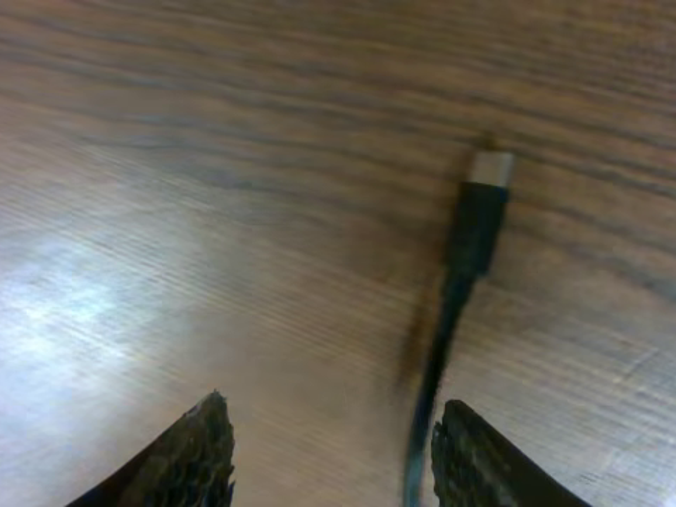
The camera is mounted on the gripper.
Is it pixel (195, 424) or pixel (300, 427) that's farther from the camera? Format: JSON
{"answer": "pixel (300, 427)"}
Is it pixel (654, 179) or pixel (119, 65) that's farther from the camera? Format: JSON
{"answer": "pixel (119, 65)"}
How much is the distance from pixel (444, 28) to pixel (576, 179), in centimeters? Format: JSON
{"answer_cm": 4.3}
